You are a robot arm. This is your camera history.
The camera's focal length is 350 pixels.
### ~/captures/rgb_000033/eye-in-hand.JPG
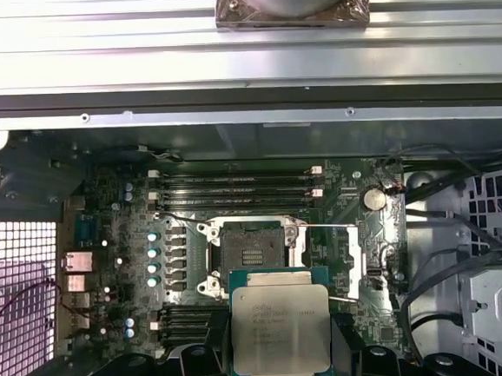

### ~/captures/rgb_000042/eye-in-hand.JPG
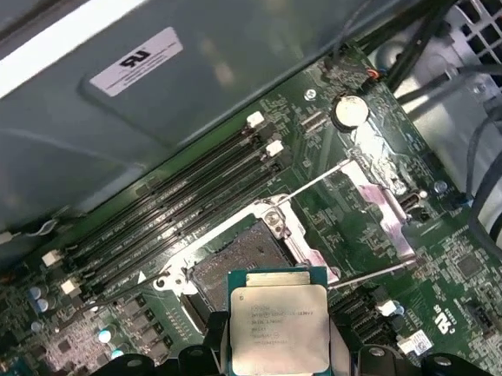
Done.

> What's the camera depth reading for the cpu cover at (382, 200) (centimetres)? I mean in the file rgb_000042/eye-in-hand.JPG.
21 cm
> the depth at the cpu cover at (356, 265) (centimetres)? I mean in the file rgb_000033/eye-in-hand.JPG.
30 cm
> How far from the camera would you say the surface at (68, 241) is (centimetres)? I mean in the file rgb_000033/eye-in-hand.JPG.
30 cm
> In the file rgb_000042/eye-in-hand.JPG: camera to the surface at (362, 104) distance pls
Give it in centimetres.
21 cm
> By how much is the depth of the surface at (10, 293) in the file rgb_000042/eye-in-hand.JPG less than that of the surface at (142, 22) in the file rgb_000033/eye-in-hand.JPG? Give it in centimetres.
14 cm
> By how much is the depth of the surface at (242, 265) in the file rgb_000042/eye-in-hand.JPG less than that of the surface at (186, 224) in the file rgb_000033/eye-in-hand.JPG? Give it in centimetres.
11 cm
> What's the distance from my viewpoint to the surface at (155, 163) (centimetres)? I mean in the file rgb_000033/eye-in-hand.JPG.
33 cm
